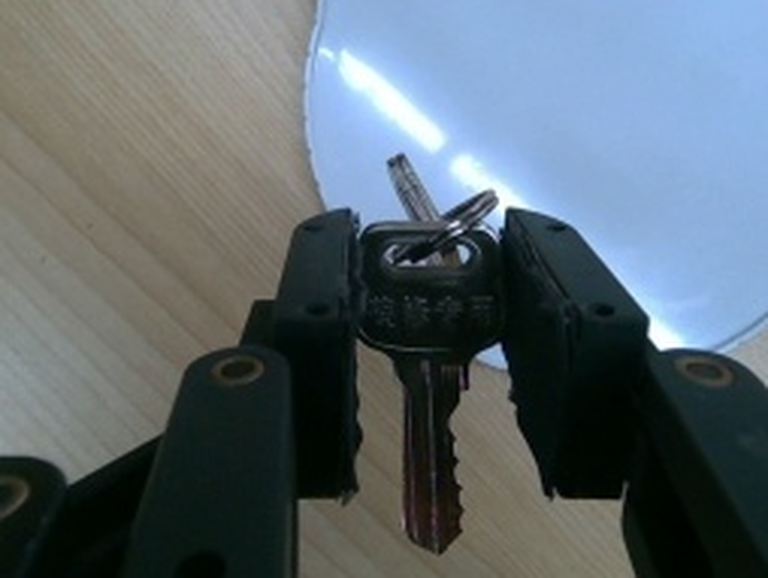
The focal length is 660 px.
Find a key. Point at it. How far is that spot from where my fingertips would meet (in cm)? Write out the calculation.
Where the fingertips would meet: pixel (425, 277), depth ≈ 11.2 cm
Key: pixel (433, 304), depth ≈ 9.1 cm
Forward = object depth - fingertip depth = 9.1 - 11.2 = -2.1 cm
Right of the fingertips ≈ 0.0 cm
Down from the fingertips ≈ 0.2 cm
Total distance = sqrt(forward^2 + right^2 + down^2) = sqrt((-2.1)^2 + 0.0^2 + 0.2^2) = 2.1 cm
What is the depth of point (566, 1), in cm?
20.2
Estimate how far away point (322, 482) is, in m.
0.08
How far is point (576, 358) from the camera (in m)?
0.07
